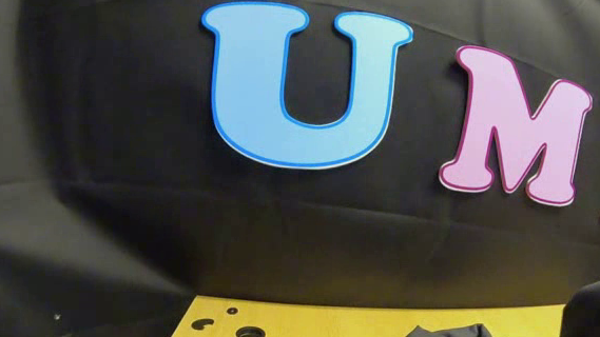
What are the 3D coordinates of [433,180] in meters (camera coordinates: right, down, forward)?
(0.238, 0.015, 0.572)

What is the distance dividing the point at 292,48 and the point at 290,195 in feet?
0.906

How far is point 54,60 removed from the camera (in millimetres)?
472

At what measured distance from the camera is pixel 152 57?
1.625 ft

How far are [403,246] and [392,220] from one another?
0.068 meters

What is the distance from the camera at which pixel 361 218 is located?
0.584 m

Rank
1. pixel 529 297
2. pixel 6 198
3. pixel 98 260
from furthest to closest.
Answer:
pixel 529 297 → pixel 98 260 → pixel 6 198

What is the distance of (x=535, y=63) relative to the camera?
0.525 m

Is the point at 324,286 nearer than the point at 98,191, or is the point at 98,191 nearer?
the point at 98,191

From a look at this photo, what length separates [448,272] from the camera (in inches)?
24.24

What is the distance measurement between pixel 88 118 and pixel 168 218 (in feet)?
0.839

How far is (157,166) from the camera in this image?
537 mm

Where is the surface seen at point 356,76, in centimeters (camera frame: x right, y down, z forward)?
(9.1, -17.2, 52.5)

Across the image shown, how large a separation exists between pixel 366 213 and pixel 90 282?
543 mm

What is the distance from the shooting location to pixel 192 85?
511 millimetres

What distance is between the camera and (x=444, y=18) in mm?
512

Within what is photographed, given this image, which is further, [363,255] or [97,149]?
[363,255]

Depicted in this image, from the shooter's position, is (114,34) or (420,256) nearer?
(114,34)

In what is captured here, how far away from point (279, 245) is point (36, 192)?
0.477 meters

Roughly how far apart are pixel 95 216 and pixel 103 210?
0.081 feet

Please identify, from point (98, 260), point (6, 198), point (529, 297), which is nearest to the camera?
point (6, 198)

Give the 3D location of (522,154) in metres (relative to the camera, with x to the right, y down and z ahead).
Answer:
(0.424, -0.058, 0.553)

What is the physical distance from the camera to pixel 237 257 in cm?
59.9
